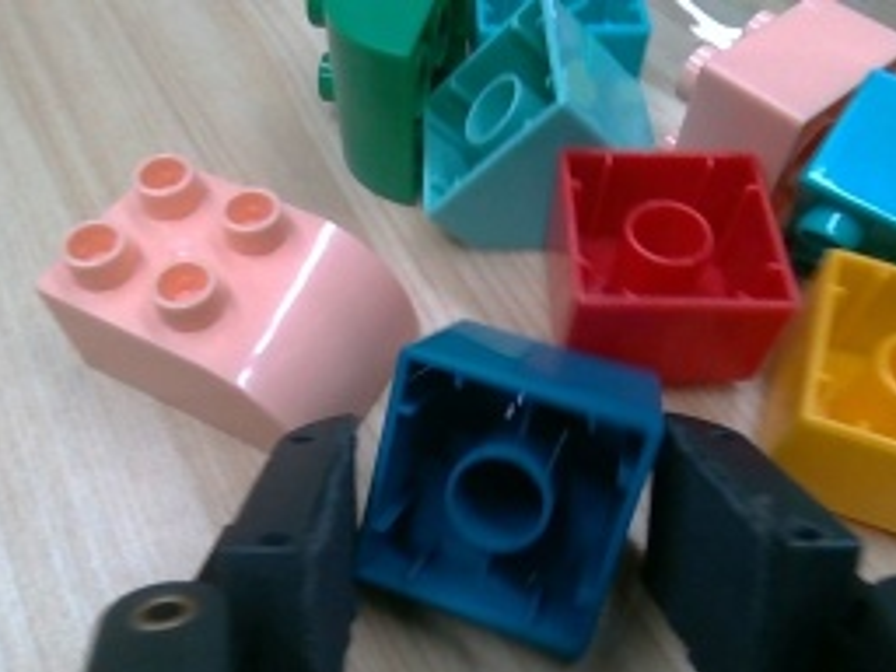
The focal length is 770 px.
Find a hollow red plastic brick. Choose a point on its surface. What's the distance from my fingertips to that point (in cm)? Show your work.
Where the fingertips would meet: at (503, 464), depth ≈ 11.2 cm
Hollow red plastic brick: at (673, 295), depth ≈ 9.3 cm
Forward = object depth - fingertip depth = 9.3 - 11.2 = -1.9 cm
Right of the fingertips ≈ 1.9 cm
Down from the fingertips ≈ -2.2 cm
Straight-line distance = √(forward² + right² + down²) = √((-1.9)² + 1.9² + (-2.2)²) = 3.5 cm
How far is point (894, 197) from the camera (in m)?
0.110
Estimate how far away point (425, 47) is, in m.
0.124
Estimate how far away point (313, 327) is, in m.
0.111
